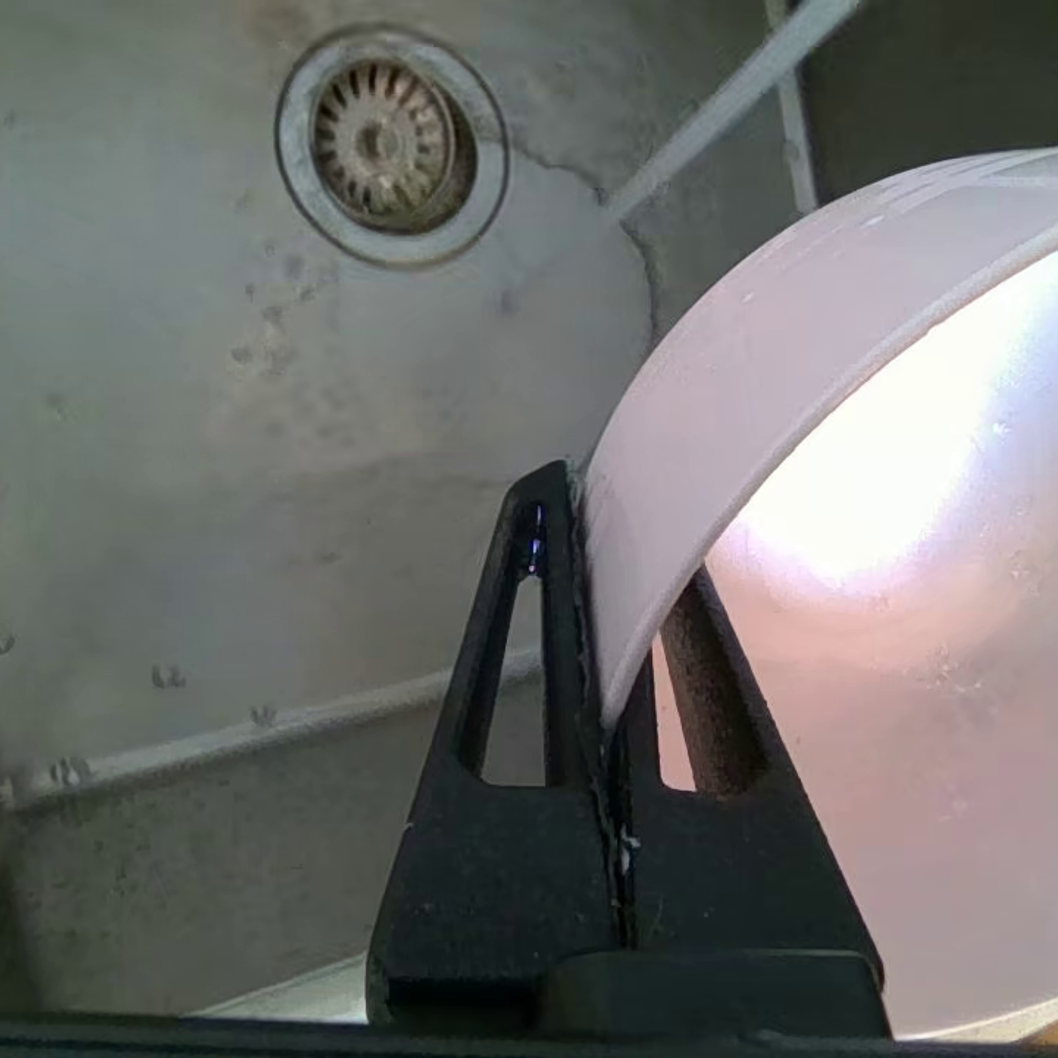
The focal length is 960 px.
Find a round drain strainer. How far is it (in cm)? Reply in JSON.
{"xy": [393, 144], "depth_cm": 47.9}
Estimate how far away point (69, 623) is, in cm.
42.9
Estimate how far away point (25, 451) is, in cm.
42.0
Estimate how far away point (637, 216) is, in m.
0.53
